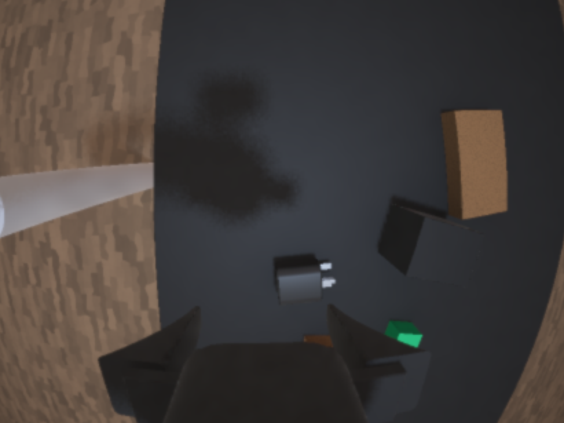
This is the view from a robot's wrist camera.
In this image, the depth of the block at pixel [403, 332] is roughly 35.4 centimeters.
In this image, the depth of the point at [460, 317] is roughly 39.5 centimeters.
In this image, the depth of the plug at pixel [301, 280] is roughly 32.6 centimeters.
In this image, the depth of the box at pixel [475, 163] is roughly 32.4 centimeters.
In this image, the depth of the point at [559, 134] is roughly 36.0 centimeters.
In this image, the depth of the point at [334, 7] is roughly 31.5 centimeters.
